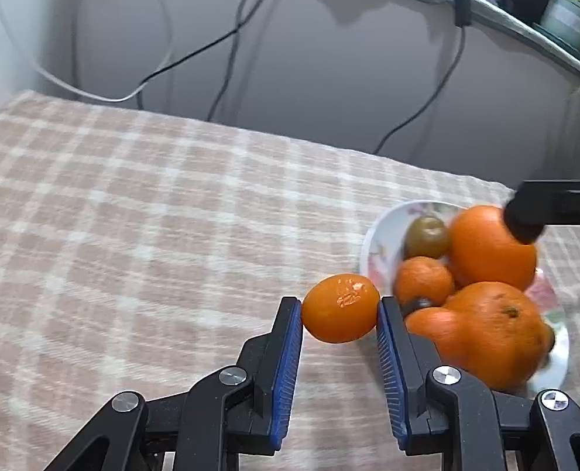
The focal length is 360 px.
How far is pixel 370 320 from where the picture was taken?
0.119 metres

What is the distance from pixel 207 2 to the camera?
368 mm

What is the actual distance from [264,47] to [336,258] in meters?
0.313

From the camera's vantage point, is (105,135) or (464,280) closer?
(464,280)

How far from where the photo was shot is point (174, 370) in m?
0.175

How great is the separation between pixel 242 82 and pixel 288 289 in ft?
1.108

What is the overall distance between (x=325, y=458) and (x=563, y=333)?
0.201 metres

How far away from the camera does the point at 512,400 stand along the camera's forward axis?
67 mm

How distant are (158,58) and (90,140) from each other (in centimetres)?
21.9

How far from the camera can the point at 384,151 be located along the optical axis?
54.0 centimetres

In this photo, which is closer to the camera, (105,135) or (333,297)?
(333,297)

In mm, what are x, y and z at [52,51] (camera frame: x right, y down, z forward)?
(-316, -223, 341)

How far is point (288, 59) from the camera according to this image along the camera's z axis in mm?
431

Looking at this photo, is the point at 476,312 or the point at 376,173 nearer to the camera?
the point at 476,312

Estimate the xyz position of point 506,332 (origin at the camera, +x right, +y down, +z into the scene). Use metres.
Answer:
(0.114, 0.055, 0.163)

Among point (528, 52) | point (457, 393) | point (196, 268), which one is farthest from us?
point (528, 52)

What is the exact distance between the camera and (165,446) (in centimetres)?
7.0

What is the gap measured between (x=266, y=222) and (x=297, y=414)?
138mm

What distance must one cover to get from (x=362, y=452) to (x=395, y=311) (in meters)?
0.106

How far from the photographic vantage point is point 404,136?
0.519 metres

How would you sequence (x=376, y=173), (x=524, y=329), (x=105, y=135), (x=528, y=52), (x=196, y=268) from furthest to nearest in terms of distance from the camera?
(x=528, y=52)
(x=376, y=173)
(x=105, y=135)
(x=196, y=268)
(x=524, y=329)

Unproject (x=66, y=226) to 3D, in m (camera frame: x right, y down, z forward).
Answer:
(-0.153, -0.004, 0.210)

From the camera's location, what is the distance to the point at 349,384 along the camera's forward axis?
19.1 centimetres
